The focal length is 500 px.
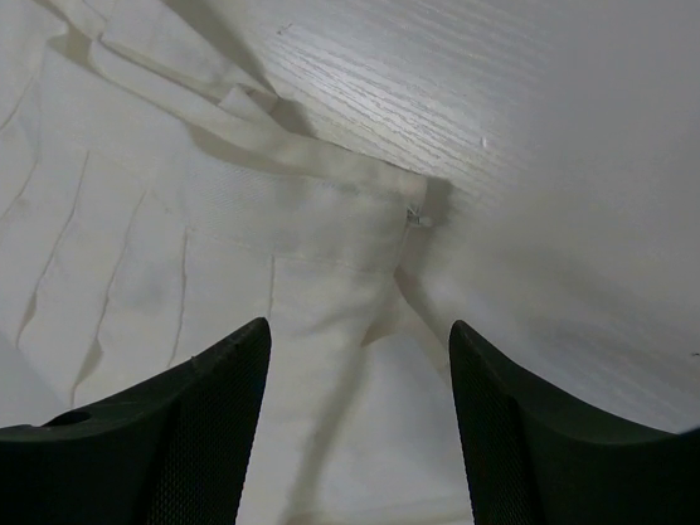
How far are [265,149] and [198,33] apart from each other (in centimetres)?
5.6

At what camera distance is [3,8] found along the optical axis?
0.261 meters

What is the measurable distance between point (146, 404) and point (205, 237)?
120mm

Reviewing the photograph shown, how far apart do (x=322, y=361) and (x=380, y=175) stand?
78 millimetres

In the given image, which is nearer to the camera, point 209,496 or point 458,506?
point 209,496

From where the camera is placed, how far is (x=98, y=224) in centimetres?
23.6

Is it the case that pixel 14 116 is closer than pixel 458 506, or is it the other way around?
pixel 458 506

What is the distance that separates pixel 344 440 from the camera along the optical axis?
21.6cm

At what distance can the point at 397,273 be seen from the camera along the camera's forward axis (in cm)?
19.2

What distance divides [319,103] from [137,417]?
0.147m

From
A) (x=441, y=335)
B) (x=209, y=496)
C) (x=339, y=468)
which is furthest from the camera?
(x=339, y=468)

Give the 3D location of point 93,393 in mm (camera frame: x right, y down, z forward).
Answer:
(-131, 67, 258)

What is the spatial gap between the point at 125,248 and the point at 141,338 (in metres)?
0.042

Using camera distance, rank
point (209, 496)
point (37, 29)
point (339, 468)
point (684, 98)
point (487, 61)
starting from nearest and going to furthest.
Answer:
point (209, 496)
point (684, 98)
point (487, 61)
point (339, 468)
point (37, 29)

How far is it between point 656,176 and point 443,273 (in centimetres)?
7.7

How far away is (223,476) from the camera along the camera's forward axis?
0.348ft

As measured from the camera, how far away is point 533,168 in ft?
0.540

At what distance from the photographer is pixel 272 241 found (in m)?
0.184

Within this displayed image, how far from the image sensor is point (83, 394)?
10.29 inches

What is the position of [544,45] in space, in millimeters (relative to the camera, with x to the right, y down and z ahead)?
(63, -71, 157)

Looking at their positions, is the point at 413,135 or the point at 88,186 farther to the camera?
the point at 88,186

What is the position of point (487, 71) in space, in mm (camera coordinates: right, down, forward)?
(47, -65, 166)

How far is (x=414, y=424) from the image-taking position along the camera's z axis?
0.656 feet
